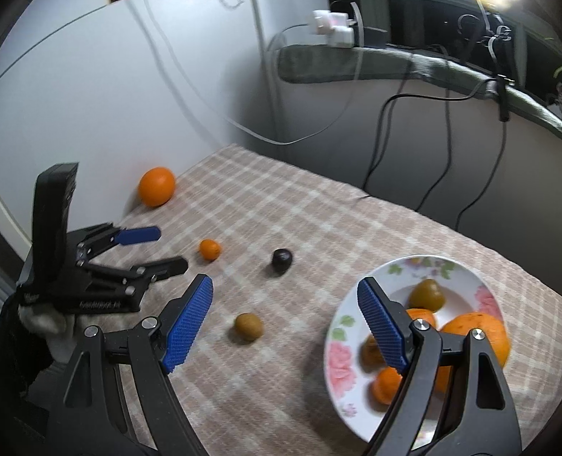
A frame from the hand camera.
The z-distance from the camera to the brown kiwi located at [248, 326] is 18 centimeters.
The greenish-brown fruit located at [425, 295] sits 15 centimeters from the camera.
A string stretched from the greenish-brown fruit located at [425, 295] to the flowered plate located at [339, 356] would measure 9 centimeters.
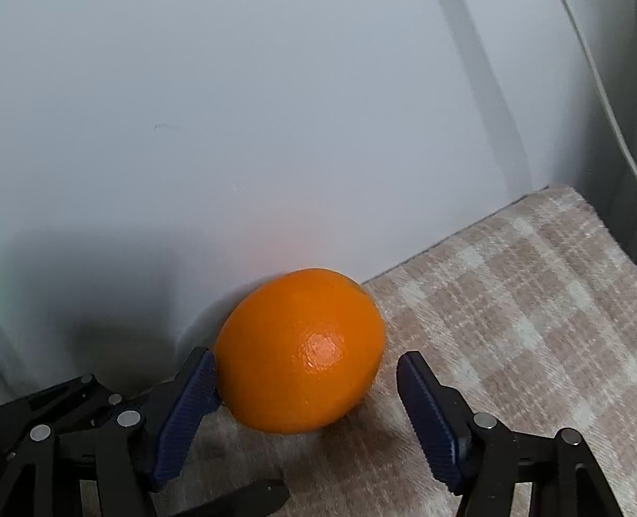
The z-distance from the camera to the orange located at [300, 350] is 10 centimeters.
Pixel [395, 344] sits 14 centimeters from the camera.
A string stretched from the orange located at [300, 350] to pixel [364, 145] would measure 8 centimeters.
